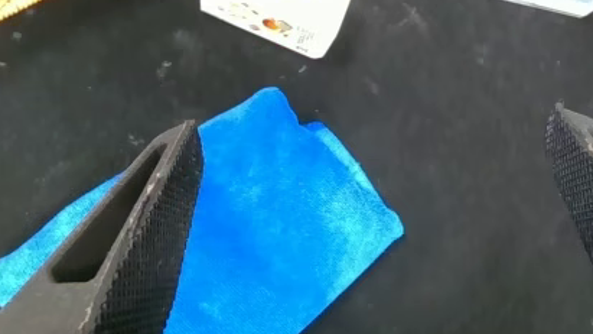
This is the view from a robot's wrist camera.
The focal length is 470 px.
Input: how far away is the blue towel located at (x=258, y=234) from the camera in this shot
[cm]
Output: roughly 23.1 centimetres
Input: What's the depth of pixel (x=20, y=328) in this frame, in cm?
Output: roughly 7.4 centimetres
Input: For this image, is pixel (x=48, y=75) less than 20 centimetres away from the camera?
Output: nope
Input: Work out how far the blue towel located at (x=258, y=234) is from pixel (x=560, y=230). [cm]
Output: roughly 21.0 centimetres
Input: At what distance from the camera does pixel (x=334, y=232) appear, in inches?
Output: roughly 9.5 inches
